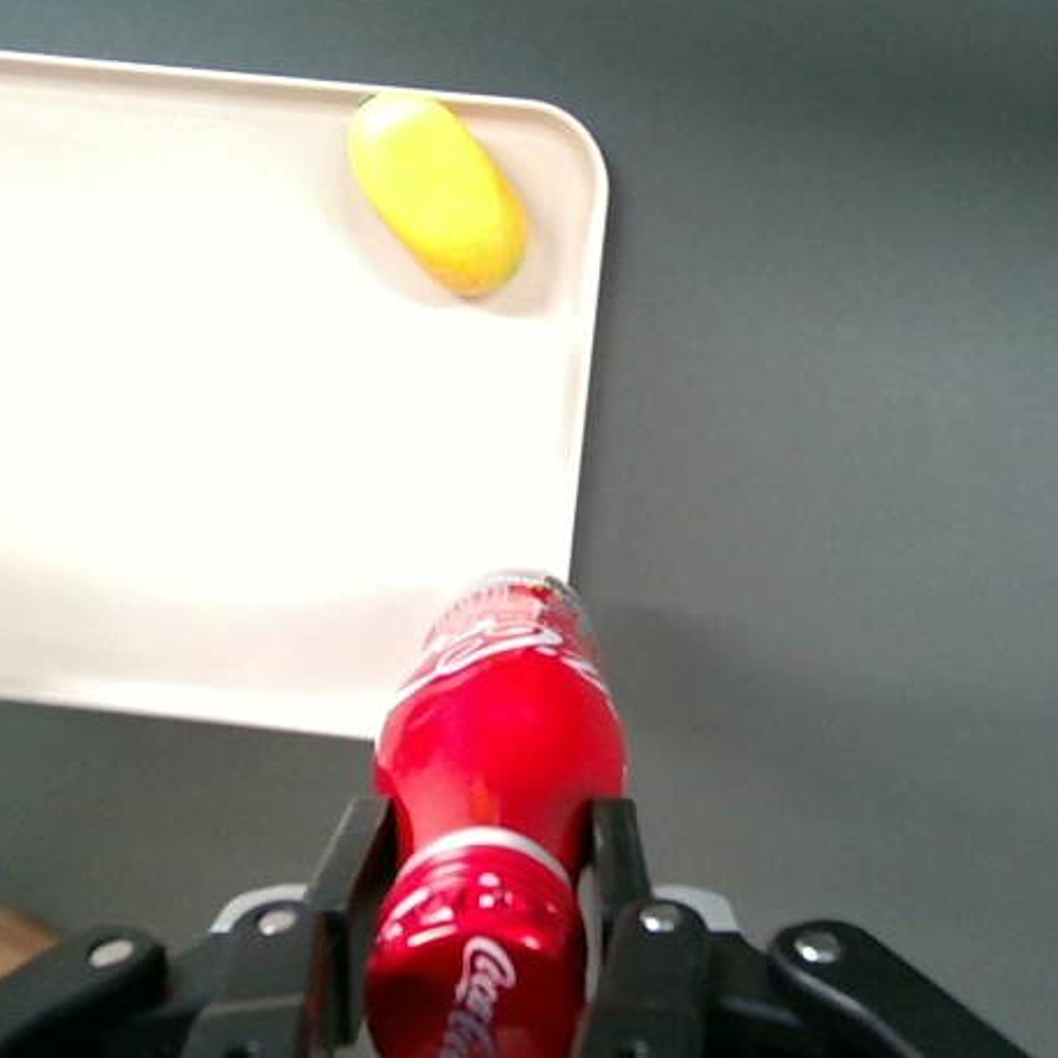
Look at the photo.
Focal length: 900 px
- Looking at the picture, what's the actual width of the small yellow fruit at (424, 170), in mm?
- 47 mm
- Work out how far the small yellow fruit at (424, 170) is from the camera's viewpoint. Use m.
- 0.33 m
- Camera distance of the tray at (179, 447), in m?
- 0.39 m
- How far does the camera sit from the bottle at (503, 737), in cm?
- 15 cm
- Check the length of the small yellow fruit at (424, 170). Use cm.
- 8 cm
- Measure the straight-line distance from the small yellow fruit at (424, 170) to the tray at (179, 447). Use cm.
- 16 cm
